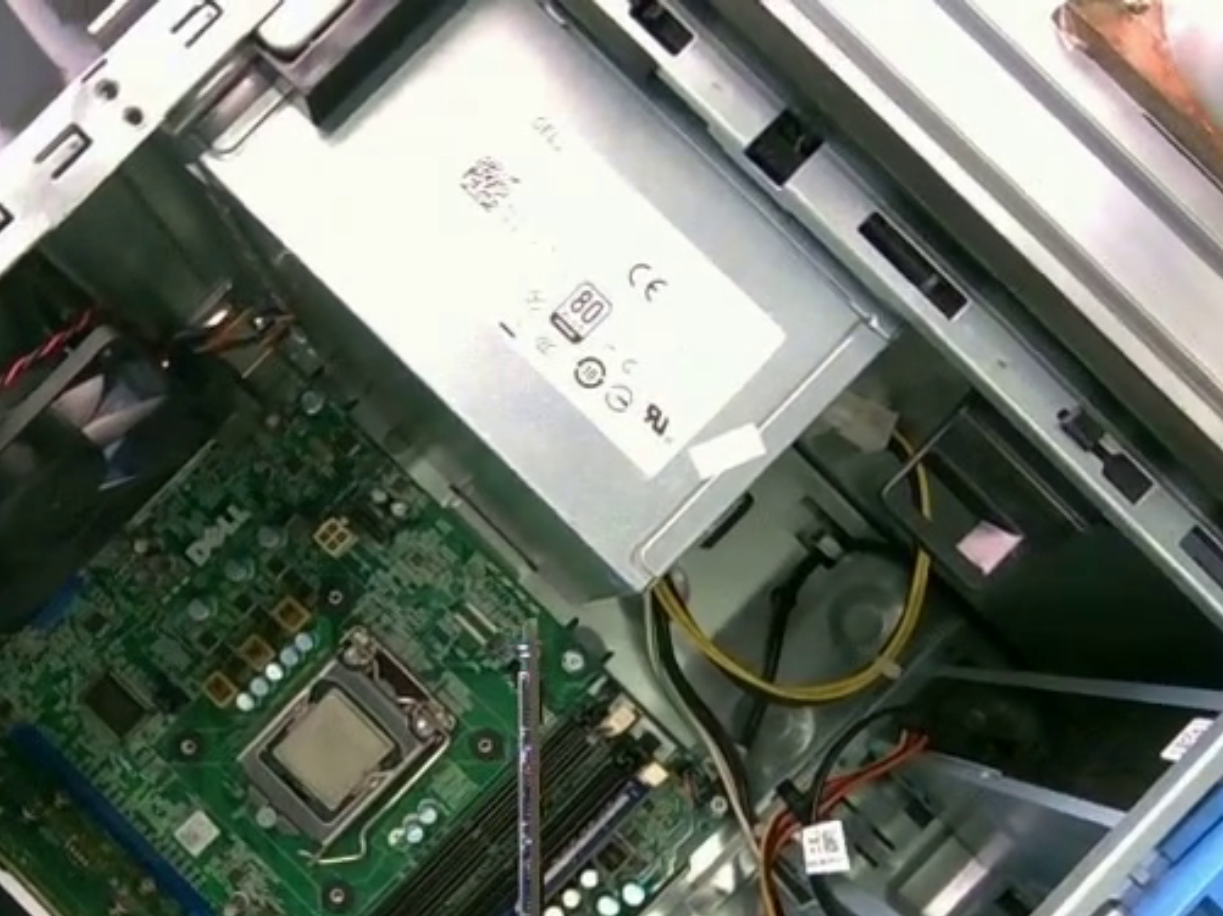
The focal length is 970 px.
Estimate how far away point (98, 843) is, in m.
0.320
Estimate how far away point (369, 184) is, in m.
0.208
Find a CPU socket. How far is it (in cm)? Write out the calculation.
Location: (362, 731)
Edges: (284, 816), (412, 675)
Span in the image = √((412 − 284)² + (816 − 675)²) = 190 px
Actual span ≈ 6.7 cm
Depth = focal length × actual span ÷ span in the image = 970 × 6.7 ÷ 190 = 34.2 cm
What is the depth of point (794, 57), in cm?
19.1
